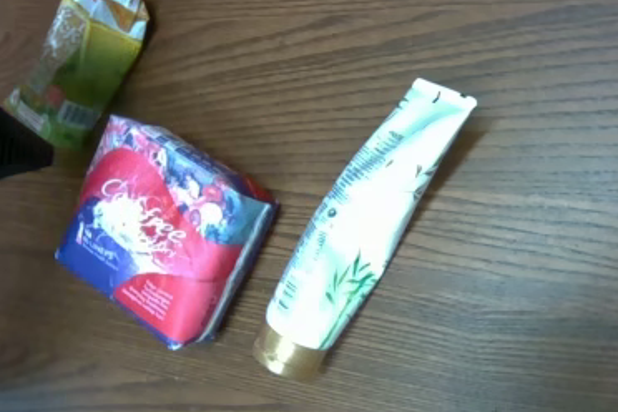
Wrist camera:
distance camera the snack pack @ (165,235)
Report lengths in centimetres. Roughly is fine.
36 cm.
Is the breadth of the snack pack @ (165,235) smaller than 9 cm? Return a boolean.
False
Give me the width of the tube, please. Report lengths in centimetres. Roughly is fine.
5 cm.
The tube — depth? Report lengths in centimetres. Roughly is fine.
33 cm.
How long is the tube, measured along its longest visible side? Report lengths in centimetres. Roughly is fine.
21 cm.
